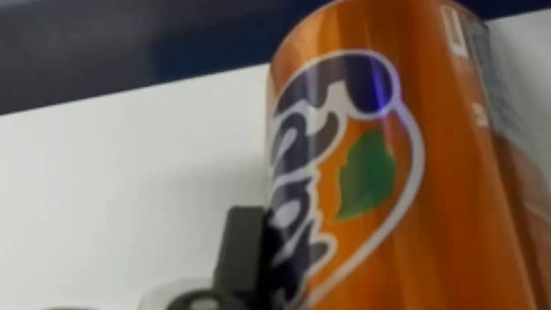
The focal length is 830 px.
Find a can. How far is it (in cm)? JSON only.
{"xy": [419, 282], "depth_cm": 12.2}
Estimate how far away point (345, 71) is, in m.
0.159
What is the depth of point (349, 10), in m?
0.171
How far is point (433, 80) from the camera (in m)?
0.153
